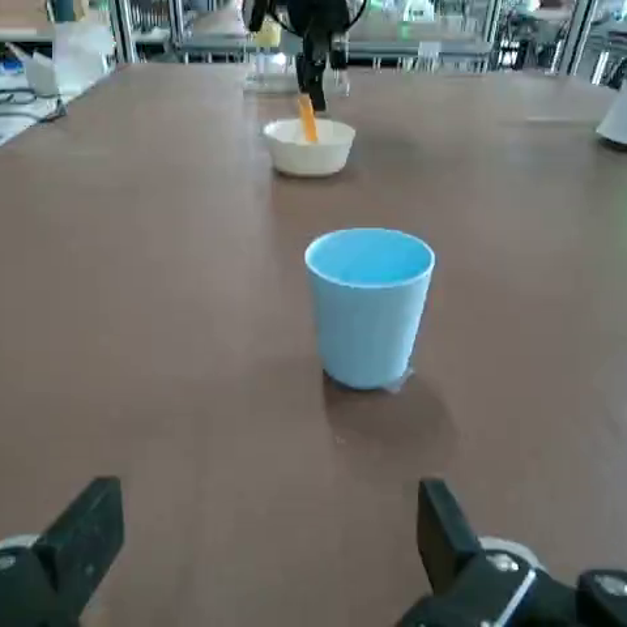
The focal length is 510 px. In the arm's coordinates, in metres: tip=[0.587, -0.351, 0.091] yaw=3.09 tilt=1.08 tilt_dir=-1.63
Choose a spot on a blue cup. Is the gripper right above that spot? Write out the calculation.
Blue cup: at (369, 273)
Spot straight below the gripper: (278, 624)
Offset right in the picture ≈ 0.050 m
Offset up in the picture ≈ 0.186 m
Picture right, in the arm's axes = (cos(yaw), sin(yaw)) = (cos(3.09), sin(3.09)) = (-0.999, 0.052)
Picture up, in the arm's axes = (-sin(yaw), cos(yaw)) = (-0.052, -0.999)
Move = offset right × picture right + offset up × picture up = 0.050 × (-0.999, 0.052) + 0.186 × (-0.052, -0.999) = (-0.060, -0.183) m
Target = tip + move = (0.587, -0.351) + (-0.060, -0.183) = (0.527, -0.534) m
Length of the move = √((-0.060)² + (-0.183)²) = 0.193 m
Lined up (within 0.02 m)? 0.193 ≥ 0.02, so no
